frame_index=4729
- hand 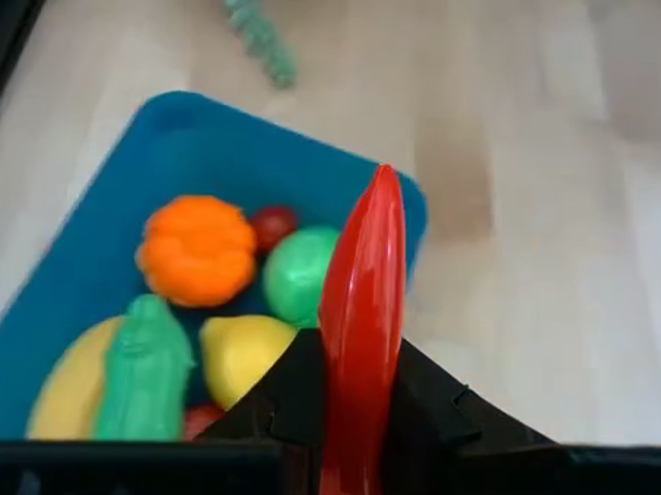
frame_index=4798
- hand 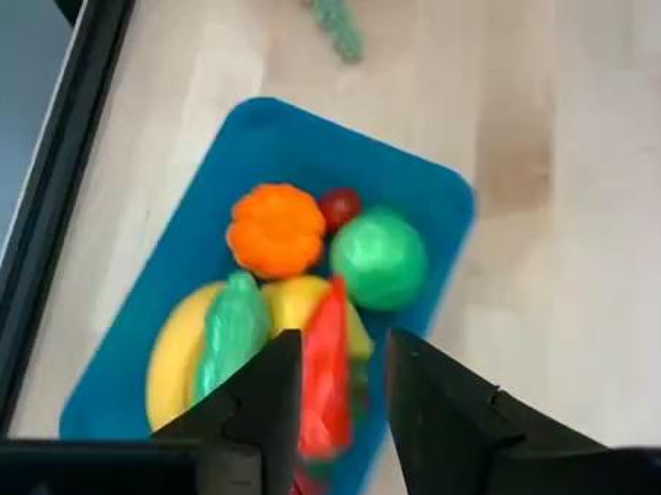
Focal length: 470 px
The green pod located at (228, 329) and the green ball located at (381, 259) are 7.8cm apart.
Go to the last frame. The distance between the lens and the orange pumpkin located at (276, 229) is 23.6cm.
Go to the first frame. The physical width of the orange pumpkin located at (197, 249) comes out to 5.0cm.
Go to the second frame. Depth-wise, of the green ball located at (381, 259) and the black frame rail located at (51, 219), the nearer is the green ball.
